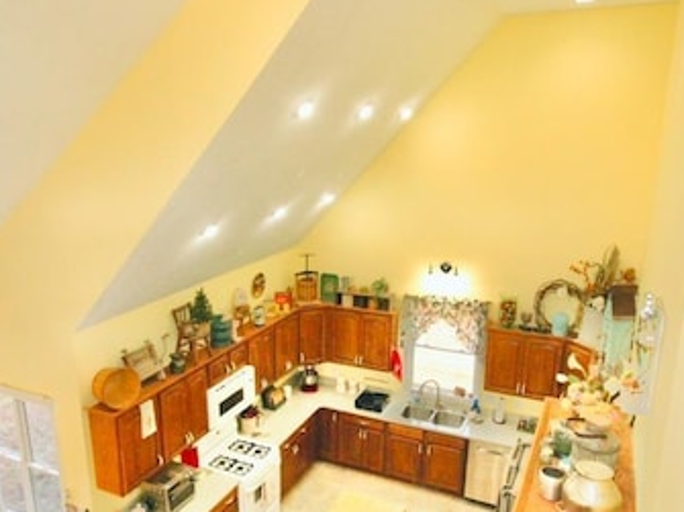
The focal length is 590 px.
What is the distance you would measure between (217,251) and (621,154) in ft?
13.6

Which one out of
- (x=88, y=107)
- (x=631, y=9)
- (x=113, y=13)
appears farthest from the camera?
(x=631, y=9)

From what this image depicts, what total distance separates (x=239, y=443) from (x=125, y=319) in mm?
2303

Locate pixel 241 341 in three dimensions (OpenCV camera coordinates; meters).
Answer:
(-1.14, 0.97, 6.49)

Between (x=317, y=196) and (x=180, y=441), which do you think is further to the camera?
(x=317, y=196)

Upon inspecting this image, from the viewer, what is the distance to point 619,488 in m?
3.92

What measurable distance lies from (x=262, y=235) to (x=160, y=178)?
269 centimetres

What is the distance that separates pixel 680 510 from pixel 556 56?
197 inches

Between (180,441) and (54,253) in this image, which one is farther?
(180,441)

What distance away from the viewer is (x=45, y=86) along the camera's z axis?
3.48 meters

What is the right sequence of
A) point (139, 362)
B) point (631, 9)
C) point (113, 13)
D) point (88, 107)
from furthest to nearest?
point (631, 9) → point (139, 362) → point (88, 107) → point (113, 13)

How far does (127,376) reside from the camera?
189 inches

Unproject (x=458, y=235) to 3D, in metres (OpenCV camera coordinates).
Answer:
(1.33, -0.22, 7.15)

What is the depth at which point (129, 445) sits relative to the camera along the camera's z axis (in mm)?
4769

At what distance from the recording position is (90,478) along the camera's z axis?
4810mm

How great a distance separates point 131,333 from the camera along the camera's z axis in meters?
5.12

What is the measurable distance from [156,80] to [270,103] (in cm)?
73

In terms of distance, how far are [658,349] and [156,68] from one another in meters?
3.35

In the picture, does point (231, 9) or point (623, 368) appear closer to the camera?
point (231, 9)

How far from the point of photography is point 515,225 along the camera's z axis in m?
6.86

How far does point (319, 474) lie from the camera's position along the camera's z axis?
7.53 meters

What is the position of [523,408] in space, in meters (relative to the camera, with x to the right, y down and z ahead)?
(2.12, 1.84, 7.14)

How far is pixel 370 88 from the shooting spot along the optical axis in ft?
16.2
